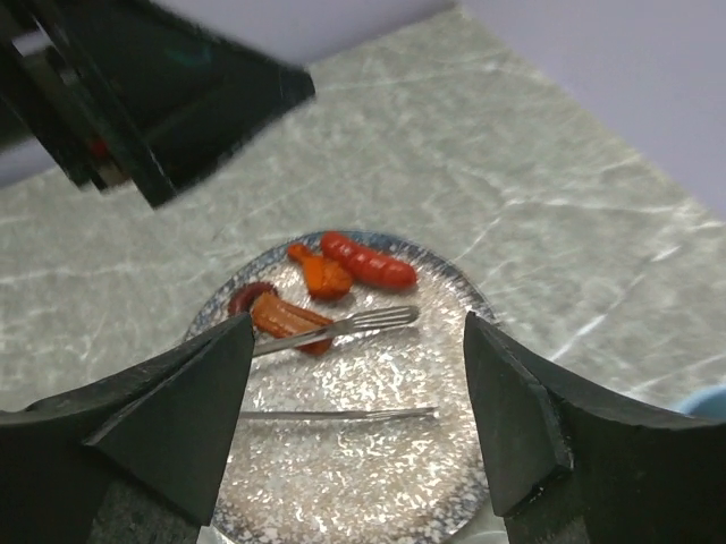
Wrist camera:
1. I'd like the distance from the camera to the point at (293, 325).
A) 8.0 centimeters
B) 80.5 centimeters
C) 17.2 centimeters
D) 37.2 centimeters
D)
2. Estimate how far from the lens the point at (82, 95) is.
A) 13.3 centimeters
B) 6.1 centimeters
A)
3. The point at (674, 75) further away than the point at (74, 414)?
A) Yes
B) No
A)
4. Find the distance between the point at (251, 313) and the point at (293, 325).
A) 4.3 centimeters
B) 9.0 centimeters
A)
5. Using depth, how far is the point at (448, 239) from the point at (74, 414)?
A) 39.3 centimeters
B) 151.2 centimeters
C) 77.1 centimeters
A)
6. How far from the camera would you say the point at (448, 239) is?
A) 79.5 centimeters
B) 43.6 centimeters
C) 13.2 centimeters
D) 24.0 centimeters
B)
